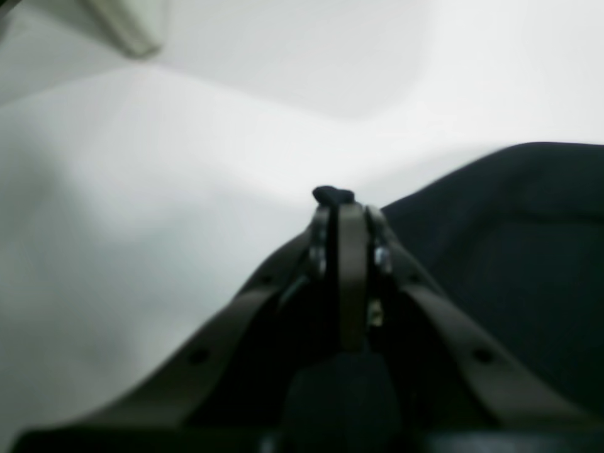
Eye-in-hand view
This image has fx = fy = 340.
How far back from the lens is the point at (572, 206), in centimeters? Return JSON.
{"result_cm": 15.8}
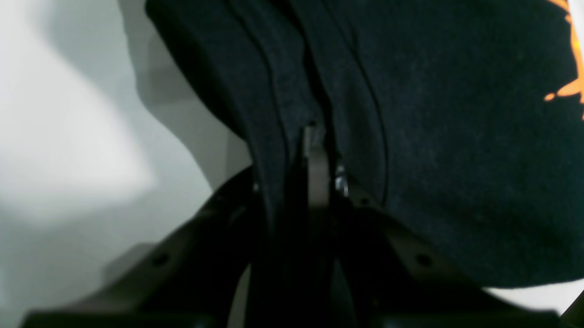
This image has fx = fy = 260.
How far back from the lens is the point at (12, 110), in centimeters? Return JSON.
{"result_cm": 11.2}
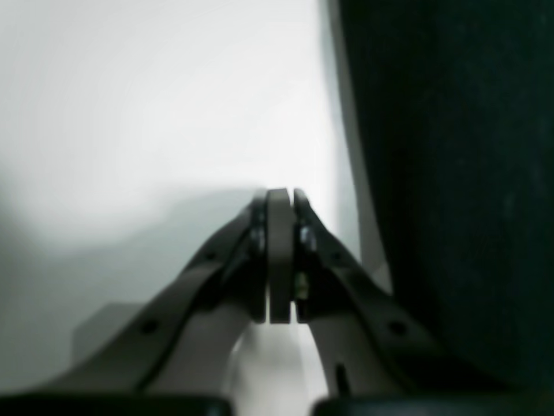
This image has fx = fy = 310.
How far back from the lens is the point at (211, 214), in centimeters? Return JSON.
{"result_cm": 13.0}
